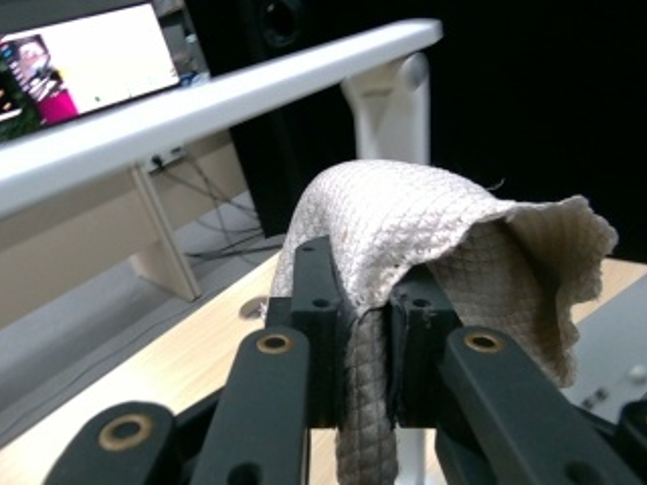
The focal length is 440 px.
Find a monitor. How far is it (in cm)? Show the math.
Location: (89, 63)
Endpoints: (19, 82), (162, 37)
Size in the image = √((162 - 19)² + (82 - 37)²) = 150 px
True size ≈ 59.1 cm
Distance from the camera = focal length × true size / size in the image = 440 × 59.1 / 150 = 173.4 cm
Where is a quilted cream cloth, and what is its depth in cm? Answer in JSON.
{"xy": [506, 259], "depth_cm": 12.2}
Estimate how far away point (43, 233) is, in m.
1.48
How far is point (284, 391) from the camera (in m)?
0.06
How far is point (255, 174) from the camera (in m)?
1.69
